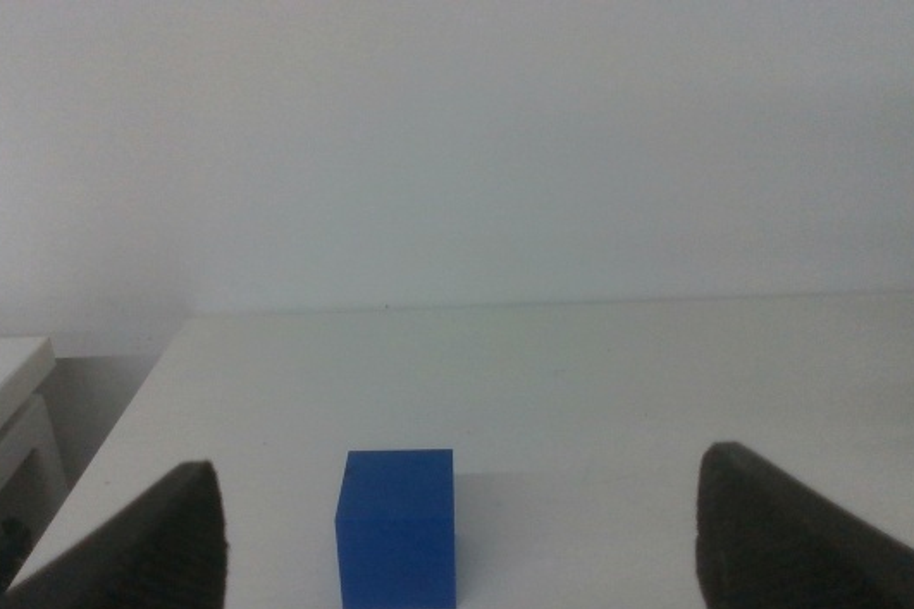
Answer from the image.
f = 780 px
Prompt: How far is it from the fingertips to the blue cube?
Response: Close to 211 mm.

